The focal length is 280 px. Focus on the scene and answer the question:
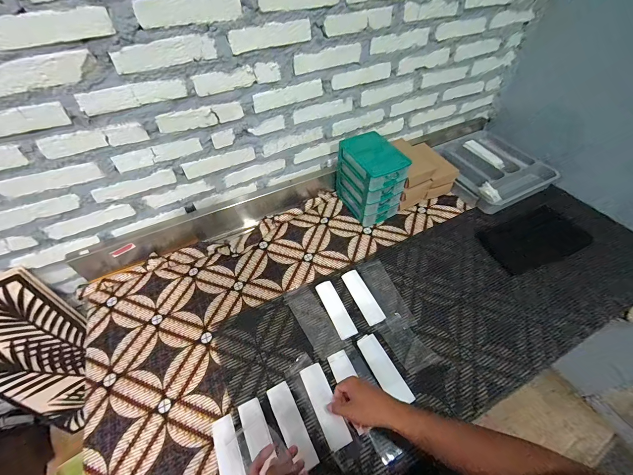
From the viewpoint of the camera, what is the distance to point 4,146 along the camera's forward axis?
549 millimetres

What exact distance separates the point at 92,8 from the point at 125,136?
22.8 cm

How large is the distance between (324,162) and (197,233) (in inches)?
18.80

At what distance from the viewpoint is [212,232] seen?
36.00 inches

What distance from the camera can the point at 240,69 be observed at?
24.94 inches

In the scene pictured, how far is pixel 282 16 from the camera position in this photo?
0.604 meters

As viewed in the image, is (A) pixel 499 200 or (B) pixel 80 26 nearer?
(B) pixel 80 26

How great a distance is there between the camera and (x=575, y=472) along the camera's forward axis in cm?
34.8

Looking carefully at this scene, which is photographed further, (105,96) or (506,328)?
(506,328)

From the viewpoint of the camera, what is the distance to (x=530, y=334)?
67.0cm

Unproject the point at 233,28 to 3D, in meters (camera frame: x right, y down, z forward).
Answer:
(-0.171, -0.429, 0.573)

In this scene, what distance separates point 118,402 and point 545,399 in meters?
1.805

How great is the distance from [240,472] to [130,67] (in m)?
0.796

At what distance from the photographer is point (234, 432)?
54.9cm

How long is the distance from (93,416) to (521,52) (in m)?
1.680

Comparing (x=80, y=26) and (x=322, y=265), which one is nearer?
(x=80, y=26)

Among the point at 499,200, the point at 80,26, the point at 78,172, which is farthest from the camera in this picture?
the point at 499,200

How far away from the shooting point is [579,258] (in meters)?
0.985

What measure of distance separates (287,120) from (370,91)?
27.9 cm

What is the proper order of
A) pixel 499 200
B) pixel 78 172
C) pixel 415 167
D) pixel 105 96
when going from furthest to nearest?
pixel 415 167
pixel 499 200
pixel 78 172
pixel 105 96

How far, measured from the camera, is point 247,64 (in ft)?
2.081

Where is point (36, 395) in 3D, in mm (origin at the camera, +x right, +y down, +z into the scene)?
(-901, 507, 898)

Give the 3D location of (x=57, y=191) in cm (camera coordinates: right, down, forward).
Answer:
(-59.3, -10.5, 64.0)
